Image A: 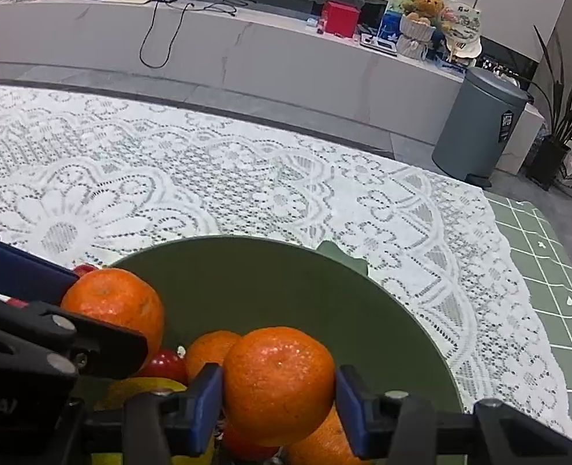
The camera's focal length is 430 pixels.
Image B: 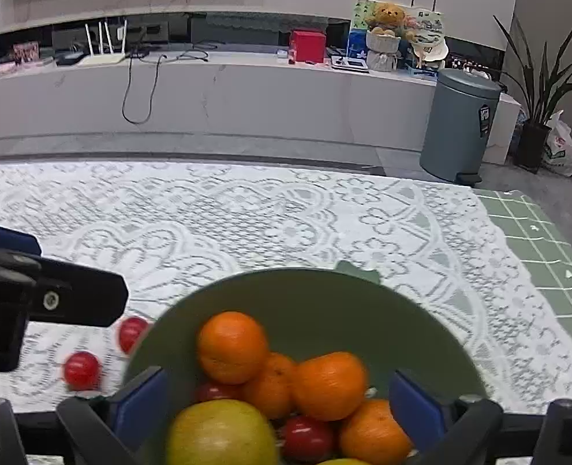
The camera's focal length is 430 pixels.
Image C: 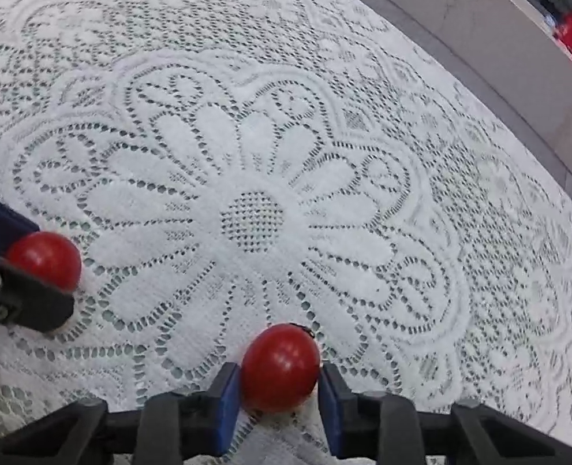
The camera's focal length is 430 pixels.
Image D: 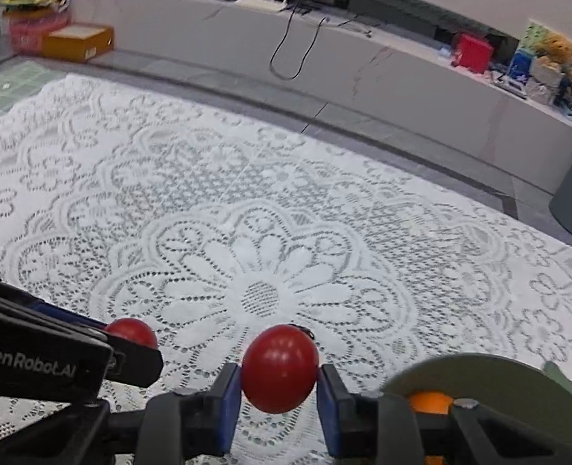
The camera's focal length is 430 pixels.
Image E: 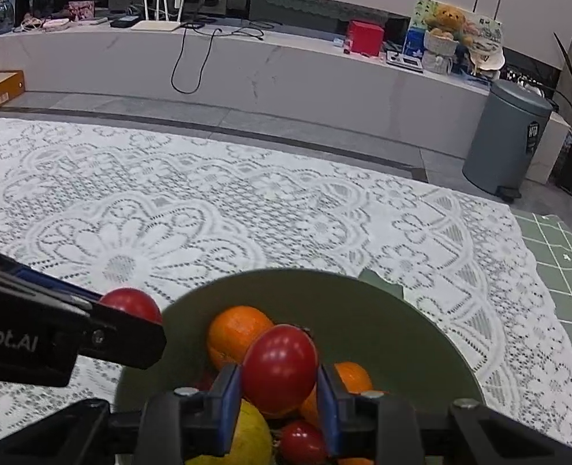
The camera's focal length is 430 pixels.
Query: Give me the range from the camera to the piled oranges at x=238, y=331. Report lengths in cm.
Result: 24.4 cm
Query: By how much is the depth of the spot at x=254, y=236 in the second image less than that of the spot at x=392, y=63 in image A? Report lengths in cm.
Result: 109.4 cm
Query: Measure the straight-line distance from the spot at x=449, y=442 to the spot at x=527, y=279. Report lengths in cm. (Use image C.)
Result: 23.3 cm
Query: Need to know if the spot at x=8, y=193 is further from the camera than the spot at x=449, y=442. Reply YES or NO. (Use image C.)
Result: YES
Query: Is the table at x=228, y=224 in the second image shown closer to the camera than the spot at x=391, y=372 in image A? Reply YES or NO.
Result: NO
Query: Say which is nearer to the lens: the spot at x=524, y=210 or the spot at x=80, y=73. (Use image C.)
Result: the spot at x=80, y=73
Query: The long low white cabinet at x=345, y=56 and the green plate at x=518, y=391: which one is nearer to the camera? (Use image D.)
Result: the green plate
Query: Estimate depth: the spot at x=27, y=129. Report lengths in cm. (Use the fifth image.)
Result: 58.0 cm
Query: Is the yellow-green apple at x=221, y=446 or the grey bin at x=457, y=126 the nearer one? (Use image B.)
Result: the yellow-green apple
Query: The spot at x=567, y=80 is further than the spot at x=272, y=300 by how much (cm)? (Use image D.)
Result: 110.0 cm
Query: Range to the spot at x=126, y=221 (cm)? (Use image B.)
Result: 46.8 cm
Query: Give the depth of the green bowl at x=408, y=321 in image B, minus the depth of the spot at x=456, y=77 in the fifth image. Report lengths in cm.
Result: -136.1 cm
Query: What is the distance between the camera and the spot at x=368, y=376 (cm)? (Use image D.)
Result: 30.0 cm
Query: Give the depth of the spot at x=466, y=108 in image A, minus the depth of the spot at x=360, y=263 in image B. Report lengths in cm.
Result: 100.5 cm
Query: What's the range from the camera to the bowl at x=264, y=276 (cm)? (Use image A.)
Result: 24.9 cm
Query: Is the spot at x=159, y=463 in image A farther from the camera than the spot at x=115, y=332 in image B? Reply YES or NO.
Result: NO
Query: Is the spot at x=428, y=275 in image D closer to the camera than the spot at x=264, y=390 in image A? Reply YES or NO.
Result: NO
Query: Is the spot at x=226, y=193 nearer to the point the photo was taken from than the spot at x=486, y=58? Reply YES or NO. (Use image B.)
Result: YES
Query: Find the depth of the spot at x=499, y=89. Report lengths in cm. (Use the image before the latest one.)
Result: 143.5 cm
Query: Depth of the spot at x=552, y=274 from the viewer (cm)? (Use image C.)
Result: 29.0 cm
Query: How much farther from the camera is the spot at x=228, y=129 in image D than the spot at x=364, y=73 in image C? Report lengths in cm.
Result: 23.1 cm
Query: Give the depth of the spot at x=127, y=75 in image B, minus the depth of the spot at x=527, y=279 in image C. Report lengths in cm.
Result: 134.6 cm
